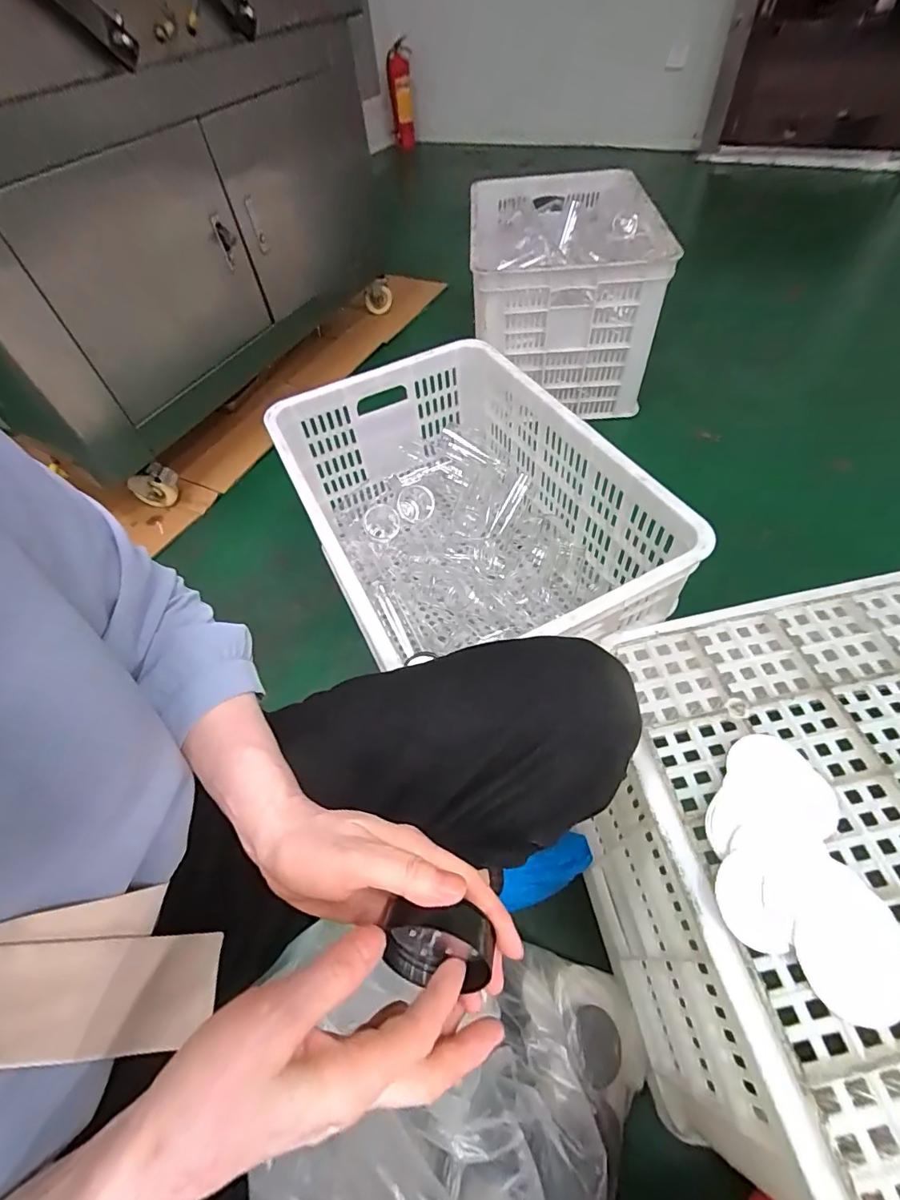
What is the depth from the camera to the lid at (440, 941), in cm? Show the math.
Edge pixels: (384, 949), (495, 949)
True span across the line of sight ≈ 6.4 cm
Span in pixels = 495 − 384 = 111 px
Focal length ≈ 480 px
Distance = focal length × true span ÷ span in pixels = 480 × 6.4 ÷ 111 = 27.7 cm
